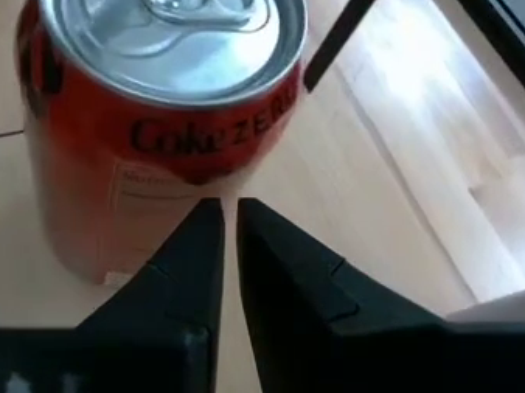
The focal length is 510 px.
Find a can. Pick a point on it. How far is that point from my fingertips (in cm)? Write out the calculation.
Where the fingertips would meet: pixel (239, 223), depth ≈ 10.9 cm
Can: pixel (160, 33), depth ≈ 10.3 cm
Ahead = object depth - fingertip depth = 10.3 - 10.9 = -0.6 cm
Right of the fingertips ≈ -1.7 cm
Down from the fingertips ≈ -4.0 cm
Distance = sqrt(ahead^2 + right^2 + down^2) = sqrt((-0.6)^2 + (-1.7)^2 + (-4.0)^2) = 4.4 cm
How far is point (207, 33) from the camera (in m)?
0.105
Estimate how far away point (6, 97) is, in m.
0.272
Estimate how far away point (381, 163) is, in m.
0.298
